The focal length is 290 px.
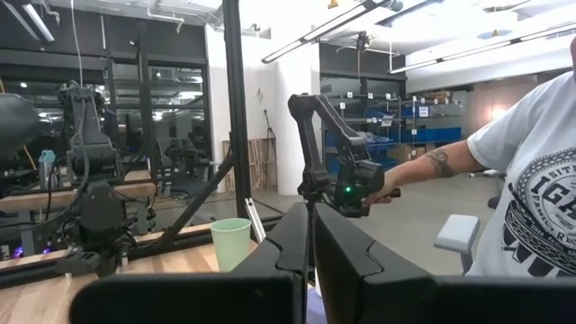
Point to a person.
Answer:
[513,207]

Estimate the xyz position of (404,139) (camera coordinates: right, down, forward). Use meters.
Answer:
(2.165, -0.492, 5.511)

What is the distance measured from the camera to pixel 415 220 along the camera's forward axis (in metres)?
3.38

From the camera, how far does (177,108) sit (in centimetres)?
433.0

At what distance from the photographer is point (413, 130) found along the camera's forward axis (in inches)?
213.11

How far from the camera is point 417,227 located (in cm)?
314.5

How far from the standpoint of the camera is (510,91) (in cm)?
492.3

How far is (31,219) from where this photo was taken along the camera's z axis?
5.338 feet

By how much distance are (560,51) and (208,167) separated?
542.5cm

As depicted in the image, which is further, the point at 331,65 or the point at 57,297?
the point at 331,65

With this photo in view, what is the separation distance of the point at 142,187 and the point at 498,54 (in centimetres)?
560.9

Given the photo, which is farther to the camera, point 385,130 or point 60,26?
point 385,130

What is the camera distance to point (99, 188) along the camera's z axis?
1.562 ft

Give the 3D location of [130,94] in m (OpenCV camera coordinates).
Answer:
(-2.087, -0.919, 3.797)

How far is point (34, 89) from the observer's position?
3723 mm

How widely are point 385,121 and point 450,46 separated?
162.6 centimetres

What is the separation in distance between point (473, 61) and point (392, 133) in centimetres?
177.4
